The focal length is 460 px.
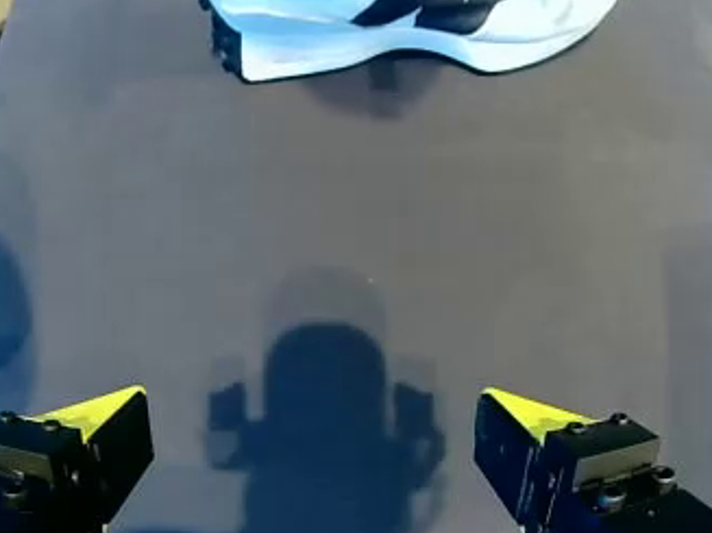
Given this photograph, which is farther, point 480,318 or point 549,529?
point 480,318

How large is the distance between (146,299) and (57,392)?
0.09 meters

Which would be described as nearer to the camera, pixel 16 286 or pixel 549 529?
pixel 549 529

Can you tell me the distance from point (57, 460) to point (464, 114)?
0.28 m

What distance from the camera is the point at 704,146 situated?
28.3 centimetres

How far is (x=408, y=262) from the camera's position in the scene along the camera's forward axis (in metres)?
0.26

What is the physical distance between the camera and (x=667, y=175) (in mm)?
278

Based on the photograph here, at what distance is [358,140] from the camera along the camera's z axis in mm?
269

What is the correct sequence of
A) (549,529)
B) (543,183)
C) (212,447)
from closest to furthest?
(549,529) < (212,447) < (543,183)

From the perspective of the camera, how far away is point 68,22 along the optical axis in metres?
0.27

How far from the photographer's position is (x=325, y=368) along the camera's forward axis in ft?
0.84

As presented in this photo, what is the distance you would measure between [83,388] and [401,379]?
0.646 ft

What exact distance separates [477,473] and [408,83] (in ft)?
0.81

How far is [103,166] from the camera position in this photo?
26.0 cm

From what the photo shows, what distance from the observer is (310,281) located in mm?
260

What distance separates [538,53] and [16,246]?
1.247 ft

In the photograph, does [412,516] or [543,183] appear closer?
[412,516]

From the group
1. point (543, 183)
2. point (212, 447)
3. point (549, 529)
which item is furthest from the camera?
point (543, 183)

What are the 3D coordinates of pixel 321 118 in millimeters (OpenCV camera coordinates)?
(-21, -90, 269)

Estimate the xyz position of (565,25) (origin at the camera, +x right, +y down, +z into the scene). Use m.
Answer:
(0.139, -0.152, 0.244)

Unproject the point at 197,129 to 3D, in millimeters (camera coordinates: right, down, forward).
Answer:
(-99, -85, 265)

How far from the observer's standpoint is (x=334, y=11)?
0.703 feet

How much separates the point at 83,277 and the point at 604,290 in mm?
333
